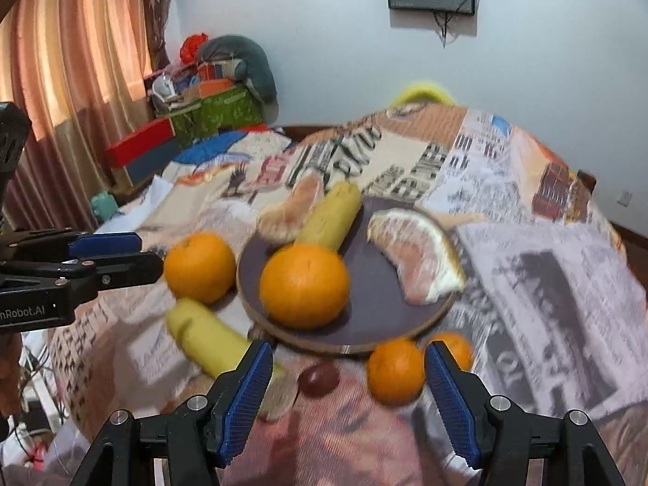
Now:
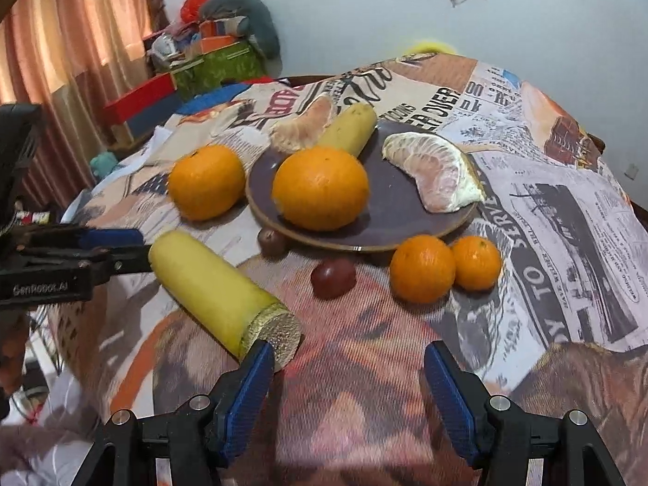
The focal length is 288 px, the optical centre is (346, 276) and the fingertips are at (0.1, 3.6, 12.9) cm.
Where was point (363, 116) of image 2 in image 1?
[347, 197]
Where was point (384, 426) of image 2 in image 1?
out of view
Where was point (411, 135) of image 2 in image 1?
[395, 215]
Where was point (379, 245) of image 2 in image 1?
[358, 344]
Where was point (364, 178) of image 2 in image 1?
[344, 278]
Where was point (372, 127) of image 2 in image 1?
[356, 208]
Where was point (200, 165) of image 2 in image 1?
[192, 256]
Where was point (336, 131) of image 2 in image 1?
[320, 219]
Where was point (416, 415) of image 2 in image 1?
out of view
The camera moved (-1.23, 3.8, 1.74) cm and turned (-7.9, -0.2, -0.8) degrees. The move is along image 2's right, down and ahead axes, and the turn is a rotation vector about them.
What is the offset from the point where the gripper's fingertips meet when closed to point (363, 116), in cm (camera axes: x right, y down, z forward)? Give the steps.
In image 1: (347, 197)
Lens distortion: too large to triangulate
Estimated depth ≈ 23.9 cm
Right of the camera ≈ 1.6 cm
Down from the camera ≈ -15.0 cm
From the fingertips = (right, down, depth) - fingertips = (1.6, -15.0, 23.9) - (0.1, 3.6, 12.9) = (1.5, -18.6, 11.0) cm
Between the fingers? no
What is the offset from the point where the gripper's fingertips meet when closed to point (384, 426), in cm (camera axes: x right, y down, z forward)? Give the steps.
In image 1: out of view, so can't triangulate
Estimated depth ≈ 11.3 cm
Right of the camera ≈ 1.6 cm
Down from the camera ≈ 6.6 cm
From the fingertips = (right, down, depth) - fingertips = (1.6, 6.6, 11.3) - (0.1, 3.6, 12.9) = (1.5, 3.0, -1.6) cm
Between the fingers? no
